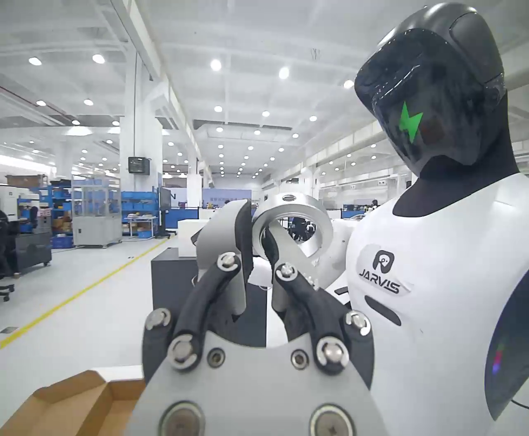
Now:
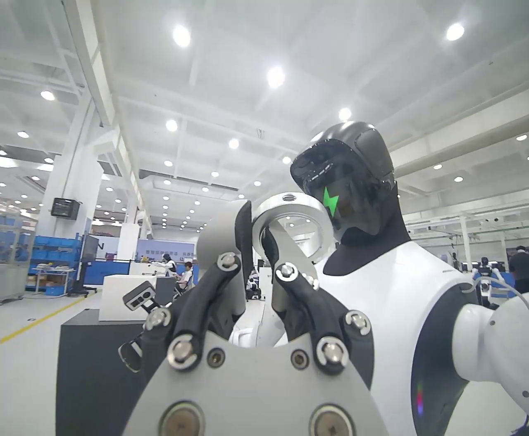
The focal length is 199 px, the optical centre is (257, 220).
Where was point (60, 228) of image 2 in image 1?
[139, 183]
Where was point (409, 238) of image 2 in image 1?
[517, 170]
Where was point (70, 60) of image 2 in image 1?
[108, 15]
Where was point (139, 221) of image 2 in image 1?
[201, 171]
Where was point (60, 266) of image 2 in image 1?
[145, 215]
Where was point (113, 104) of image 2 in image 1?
[157, 53]
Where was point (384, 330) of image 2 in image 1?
[471, 284]
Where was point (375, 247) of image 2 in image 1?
[468, 182]
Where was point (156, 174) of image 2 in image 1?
[208, 122]
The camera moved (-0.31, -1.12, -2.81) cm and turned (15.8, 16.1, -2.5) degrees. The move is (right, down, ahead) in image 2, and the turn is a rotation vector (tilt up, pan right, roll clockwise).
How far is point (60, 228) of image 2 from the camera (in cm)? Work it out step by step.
In image 1: (139, 183)
Lens distortion: too large to triangulate
Estimated depth ≈ 507.6 cm
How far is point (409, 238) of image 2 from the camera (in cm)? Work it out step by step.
In image 1: (517, 170)
Lens distortion: too large to triangulate
Estimated depth ≈ 35.9 cm
